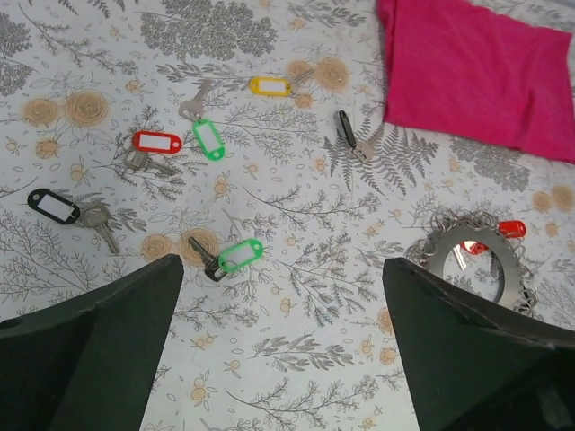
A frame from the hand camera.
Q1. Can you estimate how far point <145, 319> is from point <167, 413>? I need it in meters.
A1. roughly 0.260m

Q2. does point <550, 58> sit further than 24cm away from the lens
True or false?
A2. true

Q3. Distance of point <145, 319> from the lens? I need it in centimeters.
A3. roughly 11.3cm

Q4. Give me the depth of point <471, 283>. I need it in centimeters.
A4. roughly 42.2cm

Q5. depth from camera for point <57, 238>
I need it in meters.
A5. roughly 0.324m

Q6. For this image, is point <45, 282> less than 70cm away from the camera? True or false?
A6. true

